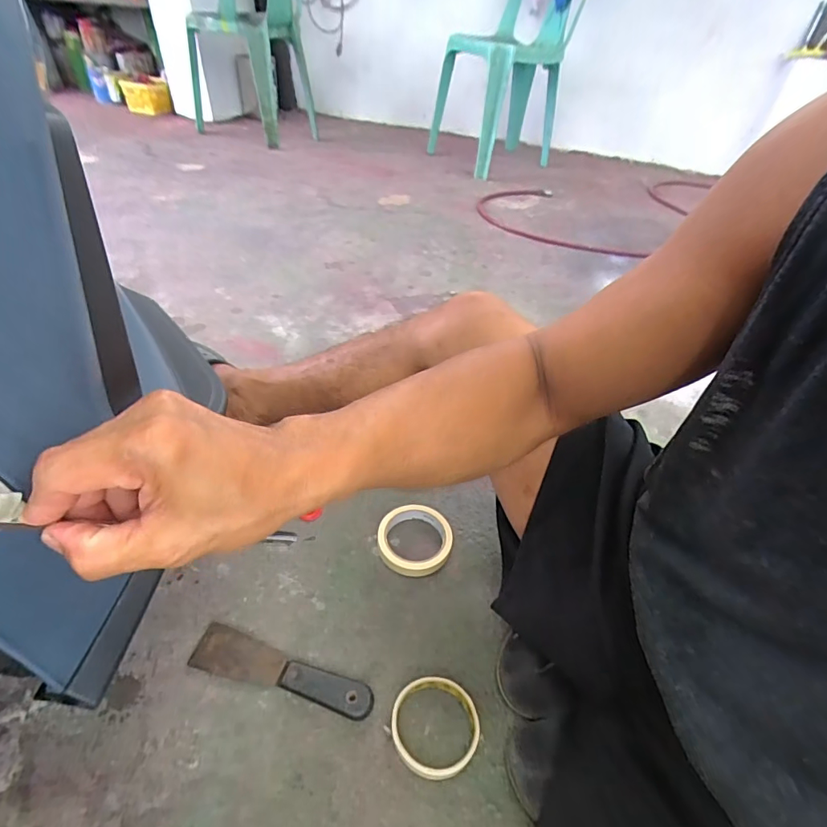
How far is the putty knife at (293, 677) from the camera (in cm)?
49.7
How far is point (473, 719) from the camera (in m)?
0.453
